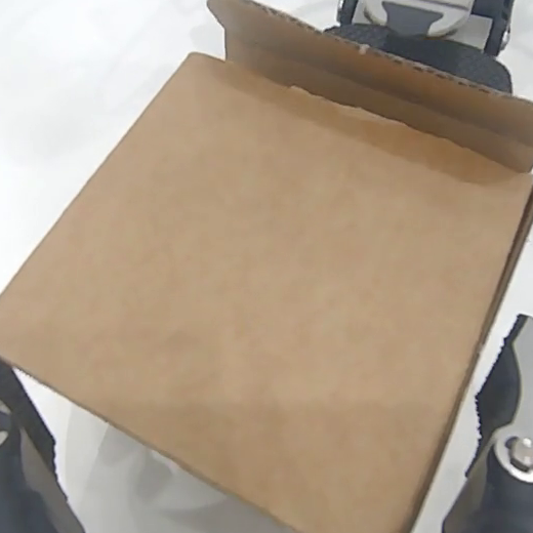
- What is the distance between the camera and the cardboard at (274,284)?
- Approximately 0.093 m.
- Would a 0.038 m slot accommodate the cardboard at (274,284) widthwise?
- No.
